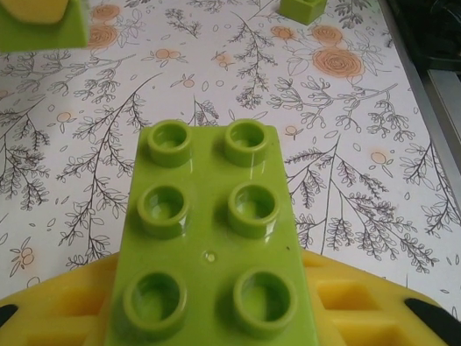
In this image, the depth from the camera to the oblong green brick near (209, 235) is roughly 59 mm.
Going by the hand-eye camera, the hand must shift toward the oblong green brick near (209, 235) up.
